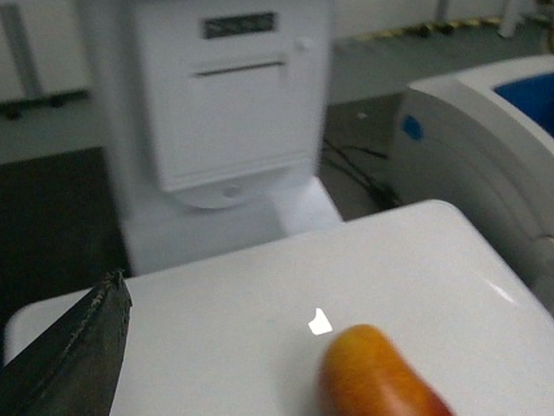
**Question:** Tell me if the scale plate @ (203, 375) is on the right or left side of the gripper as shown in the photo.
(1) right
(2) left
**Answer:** (2)

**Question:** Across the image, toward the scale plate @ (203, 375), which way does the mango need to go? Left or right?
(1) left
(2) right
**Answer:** (1)

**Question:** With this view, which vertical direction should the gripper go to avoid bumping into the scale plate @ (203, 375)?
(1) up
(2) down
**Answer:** (1)

